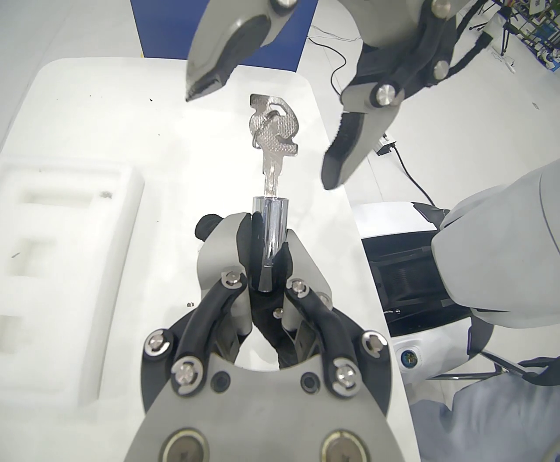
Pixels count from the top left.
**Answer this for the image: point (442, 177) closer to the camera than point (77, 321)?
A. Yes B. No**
B

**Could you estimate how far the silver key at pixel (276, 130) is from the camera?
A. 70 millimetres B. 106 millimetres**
B

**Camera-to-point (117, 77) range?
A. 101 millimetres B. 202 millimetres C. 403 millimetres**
C

